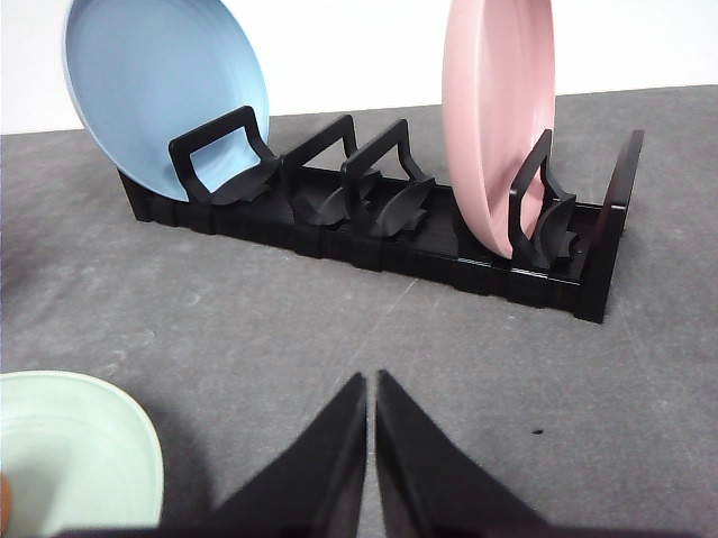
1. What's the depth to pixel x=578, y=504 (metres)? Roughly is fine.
0.21m
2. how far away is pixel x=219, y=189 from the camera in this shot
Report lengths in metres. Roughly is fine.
0.46m
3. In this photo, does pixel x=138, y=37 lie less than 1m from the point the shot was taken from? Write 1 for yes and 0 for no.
1
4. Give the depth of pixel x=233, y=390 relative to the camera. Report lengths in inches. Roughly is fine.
11in
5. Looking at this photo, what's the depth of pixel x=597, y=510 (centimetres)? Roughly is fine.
21cm
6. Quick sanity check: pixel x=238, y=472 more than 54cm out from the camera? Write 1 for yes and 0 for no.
0
